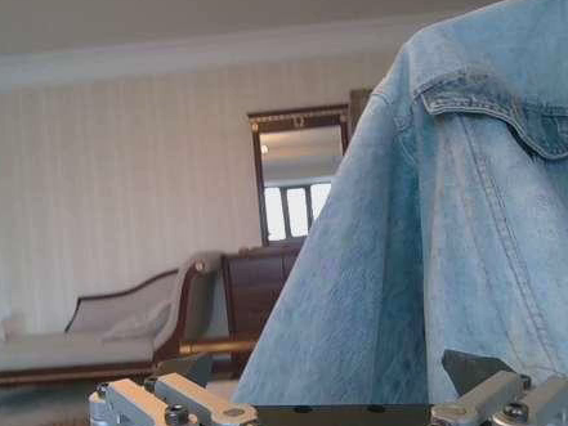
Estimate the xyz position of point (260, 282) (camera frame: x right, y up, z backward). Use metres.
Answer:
(-0.147, -0.449, -3.253)

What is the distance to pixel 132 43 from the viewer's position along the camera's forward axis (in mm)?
3746

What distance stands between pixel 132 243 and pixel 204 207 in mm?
596

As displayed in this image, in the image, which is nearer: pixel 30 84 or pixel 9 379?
pixel 9 379

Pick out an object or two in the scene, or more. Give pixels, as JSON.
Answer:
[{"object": "jacket", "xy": [506, 227]}]

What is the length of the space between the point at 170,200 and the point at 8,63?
1568 millimetres

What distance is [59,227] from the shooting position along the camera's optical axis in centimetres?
380.4

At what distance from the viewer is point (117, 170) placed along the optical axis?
149.72 inches

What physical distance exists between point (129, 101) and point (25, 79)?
79.2 centimetres

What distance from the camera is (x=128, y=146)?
3.807 metres

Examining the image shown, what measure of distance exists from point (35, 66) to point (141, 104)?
832 mm

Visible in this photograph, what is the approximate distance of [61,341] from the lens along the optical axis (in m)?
3.285

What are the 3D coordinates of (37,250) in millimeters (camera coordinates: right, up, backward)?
(-1819, -280, -3801)

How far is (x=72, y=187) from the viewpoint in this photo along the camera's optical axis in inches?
150.17

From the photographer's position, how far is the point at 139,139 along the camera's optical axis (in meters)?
3.804

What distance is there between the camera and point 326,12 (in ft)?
11.730
